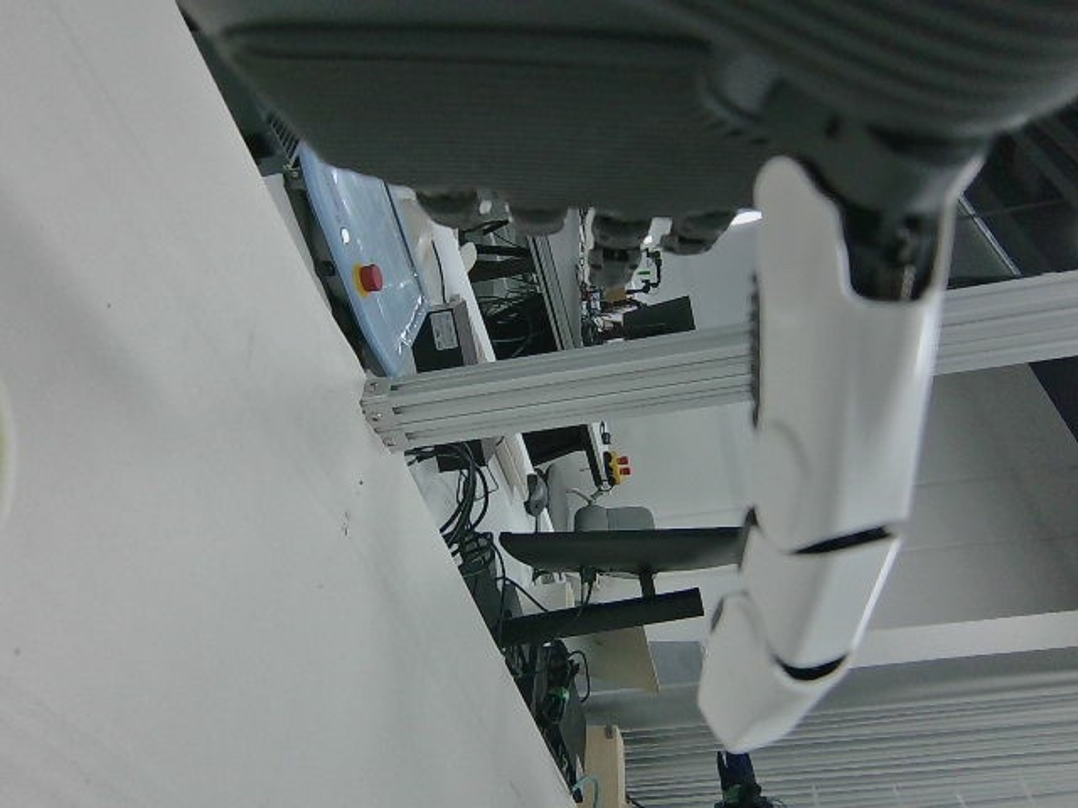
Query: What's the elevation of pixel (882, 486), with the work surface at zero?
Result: 0.301m
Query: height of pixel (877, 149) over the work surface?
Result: 0.296m
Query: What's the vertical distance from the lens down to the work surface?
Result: 0.276m
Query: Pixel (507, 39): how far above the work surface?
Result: 0.263m
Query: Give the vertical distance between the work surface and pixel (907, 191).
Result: 0.299m
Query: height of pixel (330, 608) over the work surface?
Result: 0.000m
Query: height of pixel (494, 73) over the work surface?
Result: 0.260m
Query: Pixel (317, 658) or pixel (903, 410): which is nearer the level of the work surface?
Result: pixel (317, 658)
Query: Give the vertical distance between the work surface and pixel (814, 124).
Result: 0.291m
